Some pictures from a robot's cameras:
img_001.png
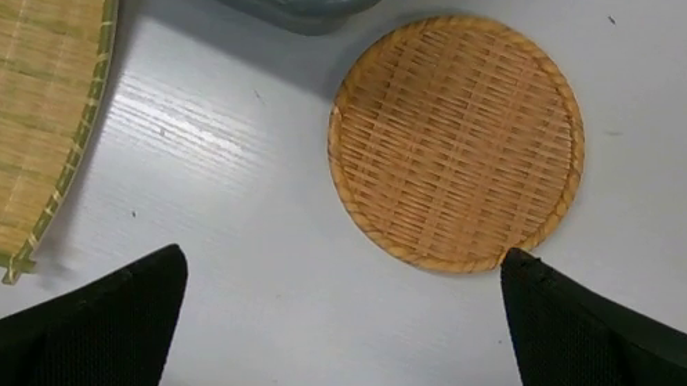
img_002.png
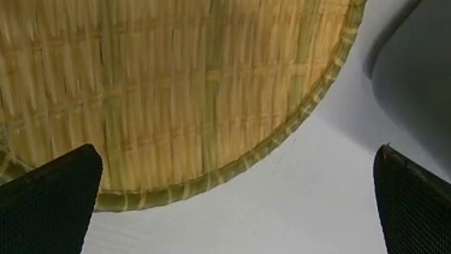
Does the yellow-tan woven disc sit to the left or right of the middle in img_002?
left
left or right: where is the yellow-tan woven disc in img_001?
right
